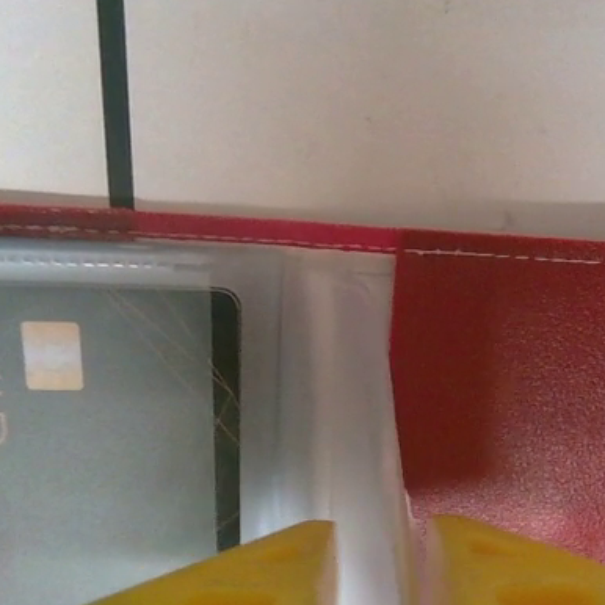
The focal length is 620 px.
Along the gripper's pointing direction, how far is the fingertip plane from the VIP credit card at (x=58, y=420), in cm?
1.2 centimetres
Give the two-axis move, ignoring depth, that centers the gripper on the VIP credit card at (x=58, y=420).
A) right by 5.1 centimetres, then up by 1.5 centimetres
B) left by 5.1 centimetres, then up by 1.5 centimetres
B
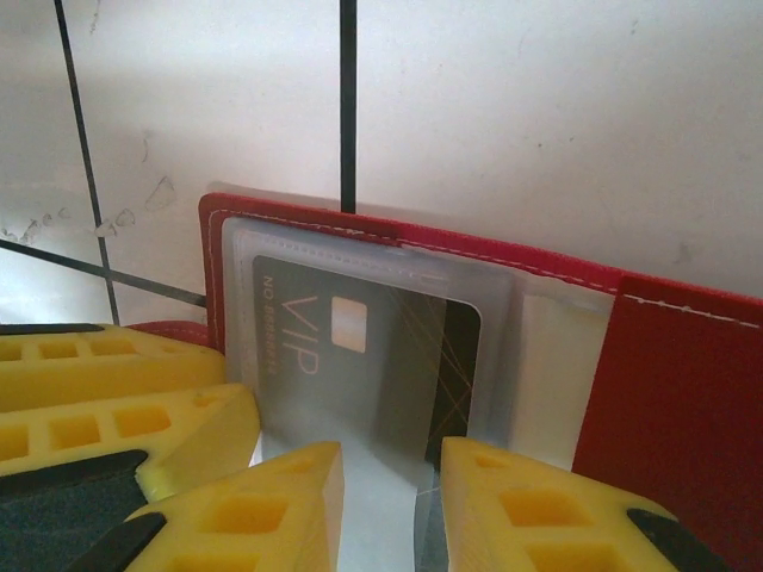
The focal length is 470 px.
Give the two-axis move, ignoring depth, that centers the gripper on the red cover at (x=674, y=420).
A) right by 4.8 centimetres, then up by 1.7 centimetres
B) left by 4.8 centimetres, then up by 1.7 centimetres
A
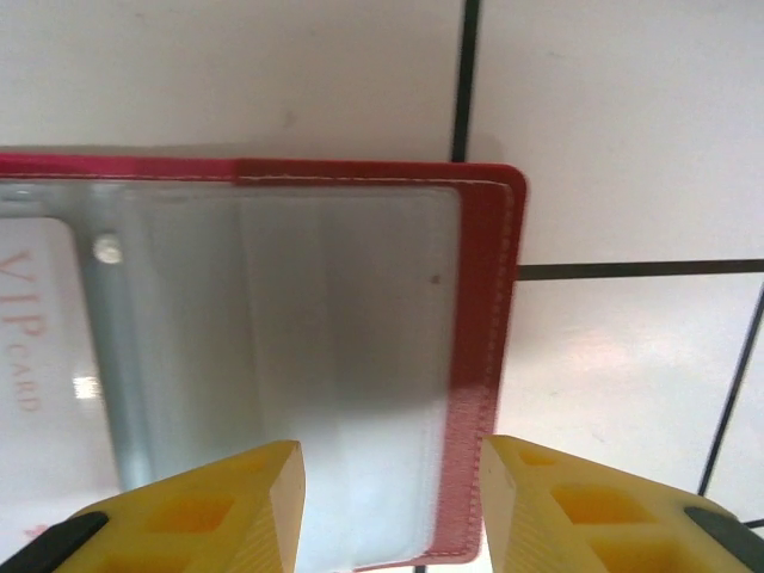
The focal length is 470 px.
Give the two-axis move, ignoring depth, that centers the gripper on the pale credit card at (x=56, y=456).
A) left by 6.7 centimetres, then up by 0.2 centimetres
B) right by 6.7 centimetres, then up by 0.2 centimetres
A
